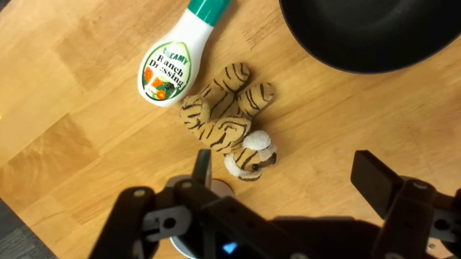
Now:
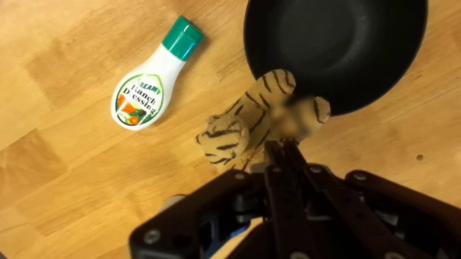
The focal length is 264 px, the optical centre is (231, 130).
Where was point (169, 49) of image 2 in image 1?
[196, 13]
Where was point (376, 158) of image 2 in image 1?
[440, 129]
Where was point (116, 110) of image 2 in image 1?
[143, 85]
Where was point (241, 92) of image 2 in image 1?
[275, 59]
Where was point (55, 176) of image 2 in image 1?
[88, 161]
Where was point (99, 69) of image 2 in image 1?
[125, 46]
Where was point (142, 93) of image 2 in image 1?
[169, 64]
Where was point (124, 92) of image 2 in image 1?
[150, 65]
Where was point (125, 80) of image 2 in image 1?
[151, 51]
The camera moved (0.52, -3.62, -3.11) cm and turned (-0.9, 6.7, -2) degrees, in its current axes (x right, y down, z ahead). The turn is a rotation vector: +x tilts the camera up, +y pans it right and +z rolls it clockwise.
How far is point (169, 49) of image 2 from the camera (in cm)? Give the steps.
Same point in image 1: (196, 13)
Lens distortion: small
With the camera's turn undone = (196, 13) rotated by (0.9, -6.7, 2) degrees = (168, 4)
Disparity in y = 4 - 49 = -45 px
Pixels from centre = 4 - 130 = -126 px
Depth = (focal length * move down - pixels from centre * move ahead) / disparity = (264 * (-3.62) - (-126) * (-3.11)) / (-45) = (-955.68 - 391.86) / (-45) = -1347.54 / (-45) = 29.9 cm
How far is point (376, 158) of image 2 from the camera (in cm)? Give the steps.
Same point in image 1: (440, 129)
Lens distortion: small
With the camera's turn undone = (440, 129) rotated by (0.9, -6.7, 2) degrees = (394, 131)
Disparity in y = 131 - 158 = -27 px
Pixels from centre = 131 - 130 = 1 px
Depth = (focal length * move down - pixels from centre * move ahead) / disparity = (264 * (-3.62) - 1 * (-3.11)) / (-27) = (-955.68 - (-3.11)) / (-27) = -952.57 / (-27) = 35.3 cm
